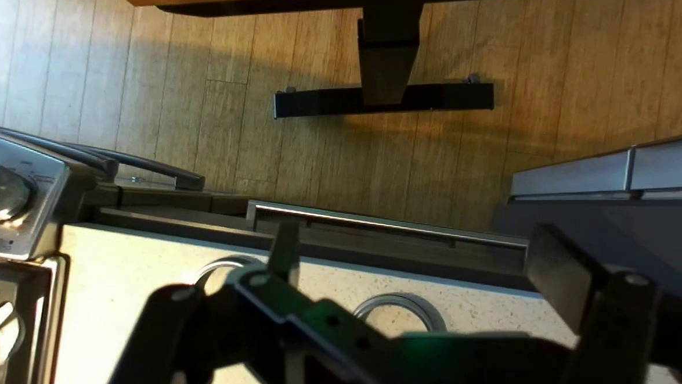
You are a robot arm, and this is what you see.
Quick one: how much further out is pixel (117, 111) than pixel (394, 365) (meters)? Number only.
1.32
distance pixel (394, 365) and the floor at (363, 178)
In meters, please. Number only.
1.24
How far away does the floor at (363, 178) sit from the point where this was shot (meters)? Number only.
1.32
